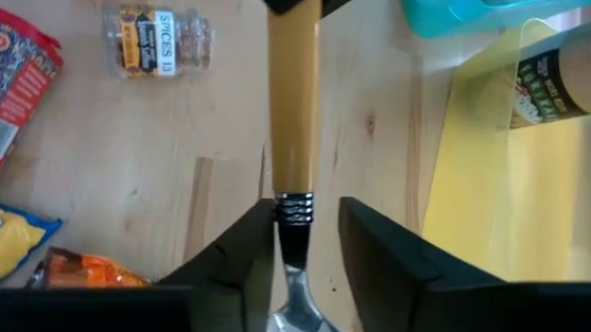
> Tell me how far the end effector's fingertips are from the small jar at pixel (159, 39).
approximately 0.136 meters
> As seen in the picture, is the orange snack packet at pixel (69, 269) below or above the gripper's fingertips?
below
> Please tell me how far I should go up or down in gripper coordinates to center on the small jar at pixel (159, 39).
0.051 meters up
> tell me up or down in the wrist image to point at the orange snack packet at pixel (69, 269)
down
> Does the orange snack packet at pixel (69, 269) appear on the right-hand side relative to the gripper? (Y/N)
N
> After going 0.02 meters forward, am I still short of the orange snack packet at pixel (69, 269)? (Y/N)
Y
